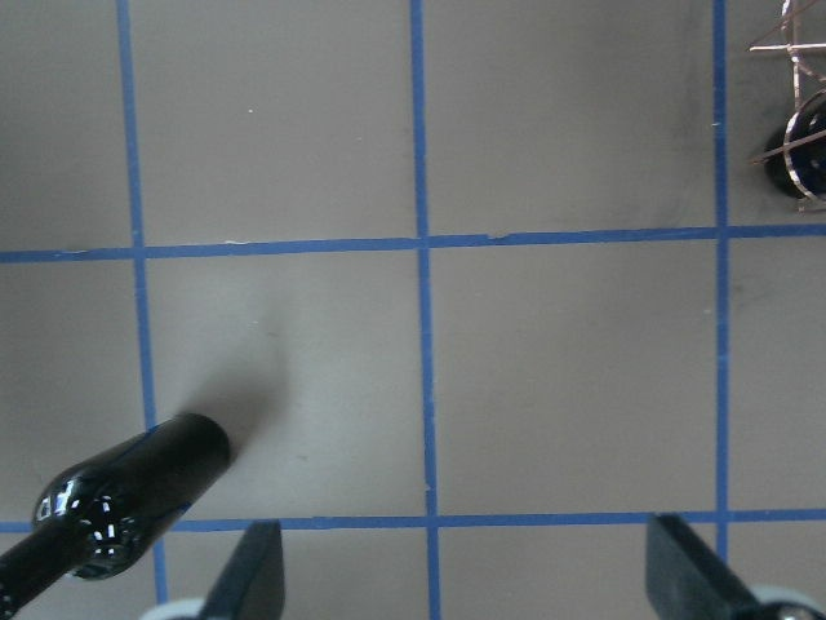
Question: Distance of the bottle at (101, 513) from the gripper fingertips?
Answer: 27.6 cm

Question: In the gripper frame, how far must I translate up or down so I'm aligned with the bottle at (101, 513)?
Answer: down 7.6 cm

